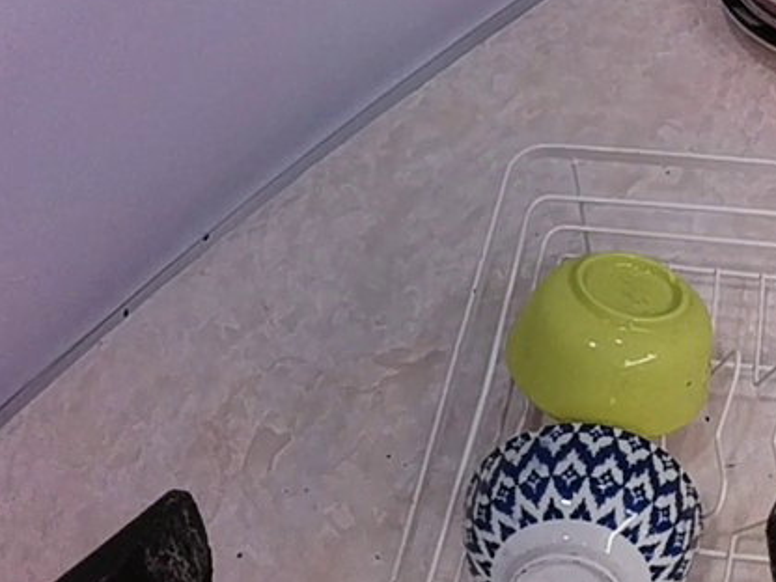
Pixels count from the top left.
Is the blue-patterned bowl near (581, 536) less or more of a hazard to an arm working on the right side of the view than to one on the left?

more

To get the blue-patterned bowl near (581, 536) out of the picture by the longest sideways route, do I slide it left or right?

left

